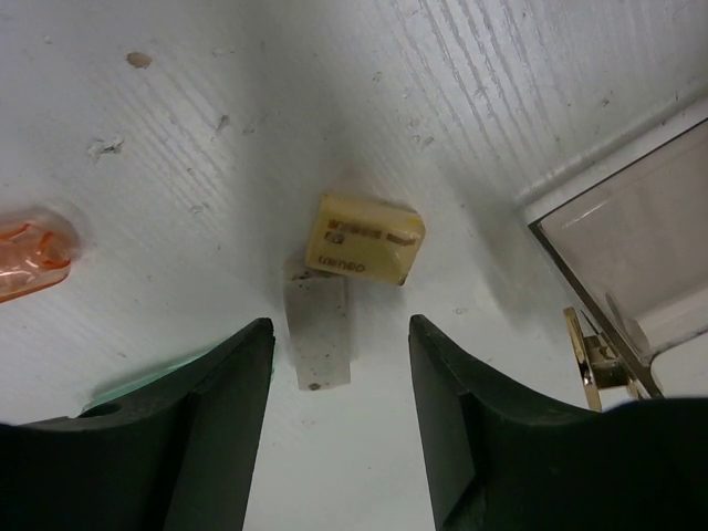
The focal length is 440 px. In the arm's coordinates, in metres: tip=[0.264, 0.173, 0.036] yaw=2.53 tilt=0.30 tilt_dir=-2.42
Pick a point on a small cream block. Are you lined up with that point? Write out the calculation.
Small cream block: at (315, 293)
Where the gripper would land: (340, 320)
Gap right in the image: about -0.008 m
Gap up in the image: about 0.014 m
Image right, in the arm's axes = (cos(yaw), sin(yaw)) = (cos(2.53), sin(2.53)) = (-0.819, 0.574)
Image up, in the arm's axes = (-sin(yaw), cos(yaw)) = (-0.574, -0.819)
Move = gap right * image right + gap up * image up = -0.008 * (-0.819, 0.574) + 0.014 * (-0.574, -0.819) = (-0.001, -0.016) m
New position = tip + move = (0.264, 0.173) + (-0.001, -0.016) = (0.263, 0.157) m
Length of the move = sqrt((-0.001)^2 + (-0.016)^2) = 0.016 m
Lined up (within 0.02 m)? 0.016 < 0.02, so yes
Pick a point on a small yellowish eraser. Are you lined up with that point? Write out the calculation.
Small yellowish eraser: at (367, 238)
Where the gripper would land: (340, 320)
Gap right in the image: about 0.009 m
Gap up in the image: about 0.034 m
Image right, in the arm's axes = (cos(yaw), sin(yaw)) = (cos(2.53), sin(2.53)) = (-0.819, 0.574)
Image up, in the arm's axes = (-sin(yaw), cos(yaw)) = (-0.574, -0.819)
Move = gap right * image right + gap up * image up = 0.009 * (-0.819, 0.574) + 0.034 * (-0.574, -0.819) = (-0.027, -0.023) m
New position = tip + move = (0.264, 0.173) + (-0.027, -0.023) = (0.237, 0.150) m
Length of the move = sqrt((-0.027)^2 + (-0.023)^2) = 0.035 m
Lined up (within 0.02 m)? 0.035 >= 0.02, so no
